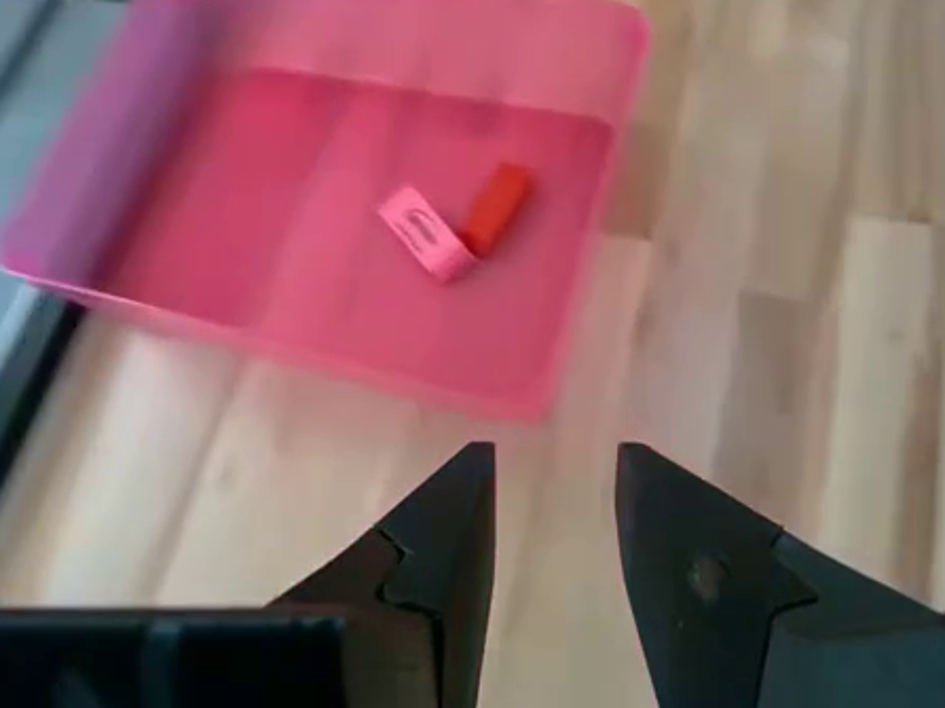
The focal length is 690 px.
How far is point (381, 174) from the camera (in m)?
0.36
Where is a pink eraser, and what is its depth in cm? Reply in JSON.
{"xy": [421, 231], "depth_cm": 33.6}
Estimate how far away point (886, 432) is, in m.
0.28
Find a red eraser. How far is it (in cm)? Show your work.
Position in the image: (497, 201)
Edge pixels: (469, 249), (523, 168)
Span in pixels = sqrt((523 - 469)^2 + (249 - 168)^2) = 97 px
True span ≈ 4.9 cm
Depth = focal length * true span / span in pixels = 690 * 4.9 / 97 = 34.9 cm
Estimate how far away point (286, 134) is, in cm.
37.9
